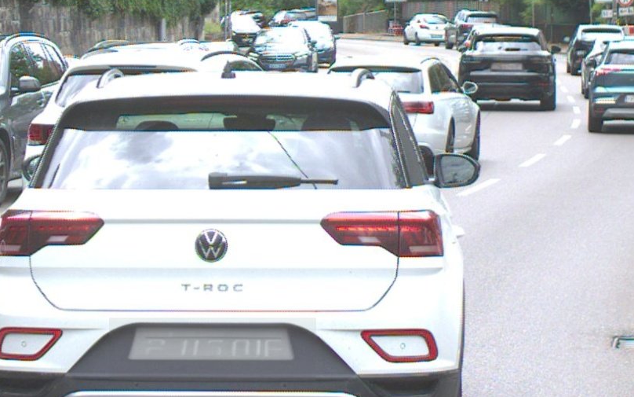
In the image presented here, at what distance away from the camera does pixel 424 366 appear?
28.9 ft

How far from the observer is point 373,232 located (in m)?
8.86

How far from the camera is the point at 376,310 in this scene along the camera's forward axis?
8.84 metres

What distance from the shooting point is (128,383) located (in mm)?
8761

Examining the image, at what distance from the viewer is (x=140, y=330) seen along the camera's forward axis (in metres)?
8.83

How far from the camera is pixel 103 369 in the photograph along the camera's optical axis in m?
8.74

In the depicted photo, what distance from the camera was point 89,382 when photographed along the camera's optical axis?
8.74 meters

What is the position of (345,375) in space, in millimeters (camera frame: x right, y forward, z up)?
(93, 8709, -566)

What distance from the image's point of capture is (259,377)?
345 inches

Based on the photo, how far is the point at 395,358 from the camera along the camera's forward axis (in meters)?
8.79
